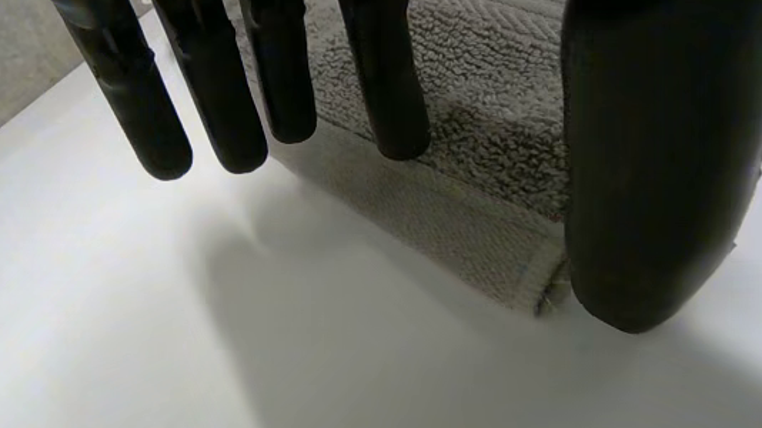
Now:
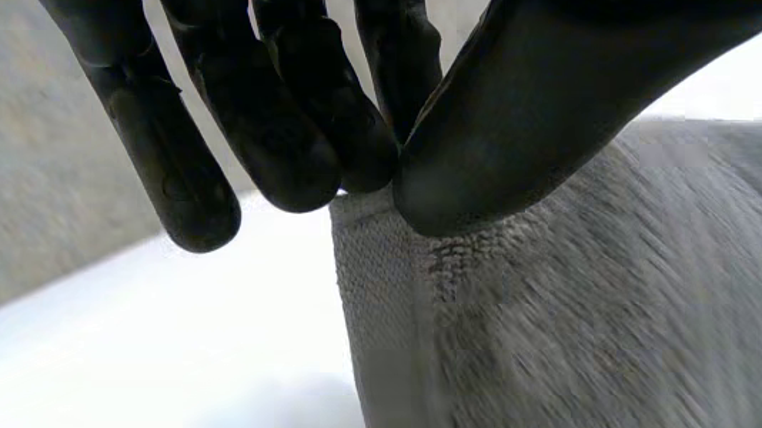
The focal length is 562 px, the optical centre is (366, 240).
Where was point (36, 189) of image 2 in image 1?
out of view
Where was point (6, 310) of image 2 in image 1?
[7, 126]
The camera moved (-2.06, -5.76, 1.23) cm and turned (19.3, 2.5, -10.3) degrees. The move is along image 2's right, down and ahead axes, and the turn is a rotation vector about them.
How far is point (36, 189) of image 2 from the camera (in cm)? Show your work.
Same point in image 1: out of view, so can't triangulate
Depth by eye ~ 54.0 cm
